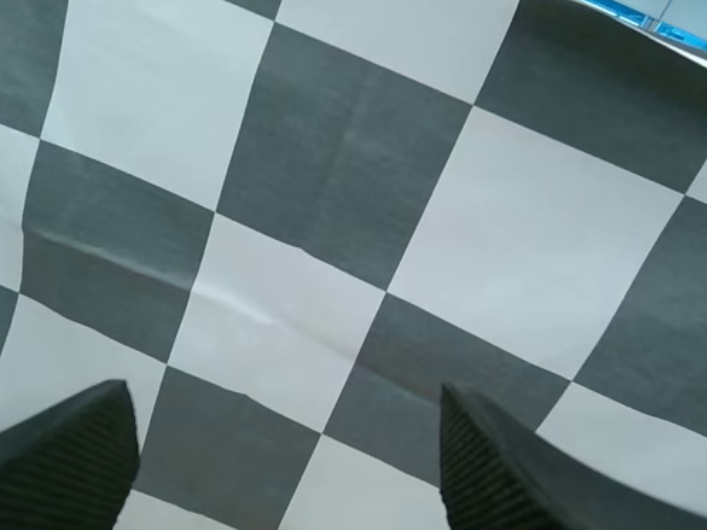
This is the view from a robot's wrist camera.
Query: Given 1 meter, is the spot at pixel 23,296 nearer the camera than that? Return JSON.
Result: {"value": true}
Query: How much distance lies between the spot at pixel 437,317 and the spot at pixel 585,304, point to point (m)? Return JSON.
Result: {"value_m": 0.11}
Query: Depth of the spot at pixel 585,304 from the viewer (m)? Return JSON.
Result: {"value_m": 0.41}
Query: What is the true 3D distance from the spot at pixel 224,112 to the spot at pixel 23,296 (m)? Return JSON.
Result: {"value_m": 0.27}
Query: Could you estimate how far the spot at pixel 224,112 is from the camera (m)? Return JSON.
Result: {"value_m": 0.42}
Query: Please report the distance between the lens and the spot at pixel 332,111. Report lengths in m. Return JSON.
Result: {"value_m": 0.41}
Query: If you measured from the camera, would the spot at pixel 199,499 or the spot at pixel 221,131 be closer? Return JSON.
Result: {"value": "spot at pixel 221,131"}
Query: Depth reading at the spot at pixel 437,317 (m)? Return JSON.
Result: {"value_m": 0.44}
